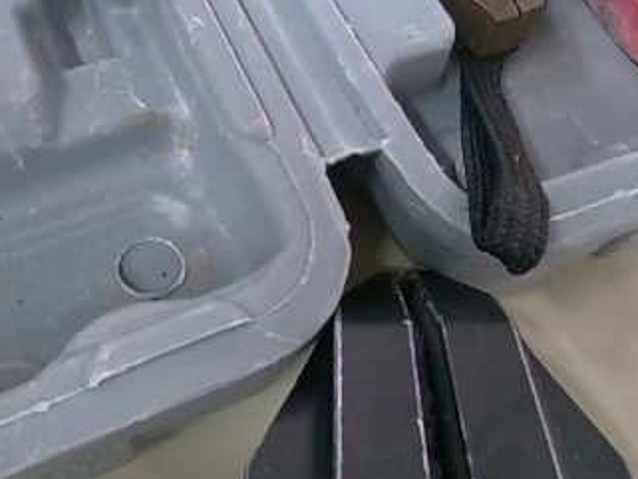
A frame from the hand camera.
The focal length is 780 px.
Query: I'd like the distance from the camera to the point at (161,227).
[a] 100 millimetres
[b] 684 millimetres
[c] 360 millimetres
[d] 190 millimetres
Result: a
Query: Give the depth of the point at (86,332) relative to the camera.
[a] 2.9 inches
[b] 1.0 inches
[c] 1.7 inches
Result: a
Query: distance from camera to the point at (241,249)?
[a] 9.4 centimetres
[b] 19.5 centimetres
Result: a
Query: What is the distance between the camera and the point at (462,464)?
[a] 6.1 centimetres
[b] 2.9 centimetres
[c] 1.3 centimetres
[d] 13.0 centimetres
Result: a
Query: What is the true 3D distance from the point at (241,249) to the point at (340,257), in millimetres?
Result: 19 millimetres
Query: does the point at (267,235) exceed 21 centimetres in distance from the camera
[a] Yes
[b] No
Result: b
